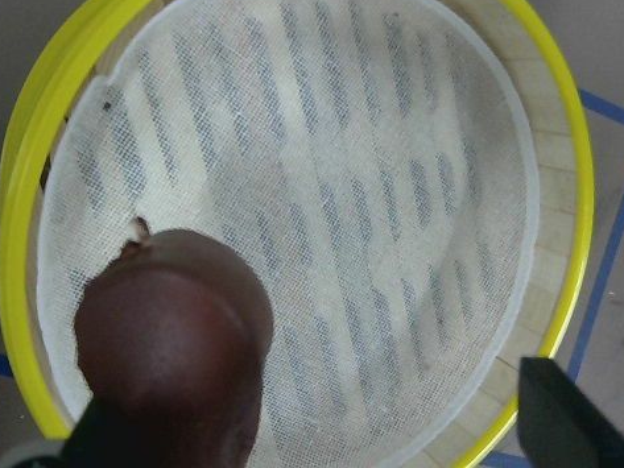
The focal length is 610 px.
Is the top tray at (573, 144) beyond where the jaws end up after a 4.2 cm advance along their pointing direction? Answer yes or no. Yes
vertical distance from gripper axis to the top tray (tool frame)? Roughly 5.2 cm up.
What is the two-direction offset between the gripper axis and the dark reddish-brown bun? Go 3.2 cm left and 2.9 cm up.
how much to nudge the hand left or right for the top tray It's 10.5 cm right.
